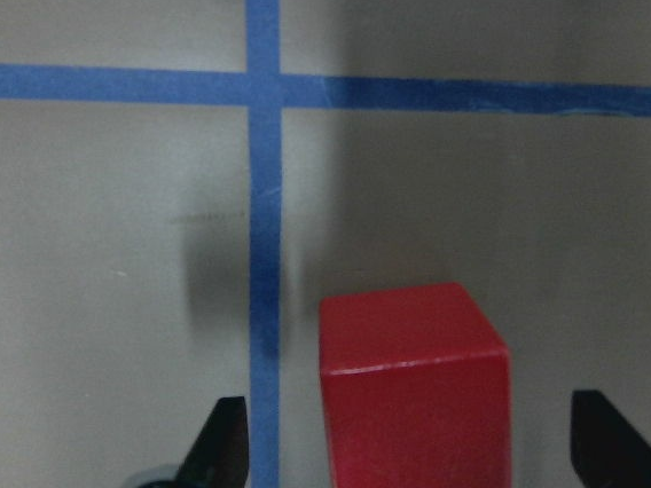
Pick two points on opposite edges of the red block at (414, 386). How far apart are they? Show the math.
Real size ≈ 5.0 cm
Opposite edges: (322, 386), (509, 386)
Apparent size = 509 - 322 = 187 px
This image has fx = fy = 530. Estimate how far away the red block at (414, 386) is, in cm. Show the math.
Depth = focal length · real size / apparent size = 530 · 5.0 / 187 = 14.2 cm
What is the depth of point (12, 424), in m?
0.187
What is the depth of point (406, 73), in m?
0.173
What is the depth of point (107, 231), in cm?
17.7
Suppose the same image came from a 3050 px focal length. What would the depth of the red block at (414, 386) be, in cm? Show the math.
Depth = focal length · real size / apparent size = 3050 · 5.0 / 187 = 81.6 cm
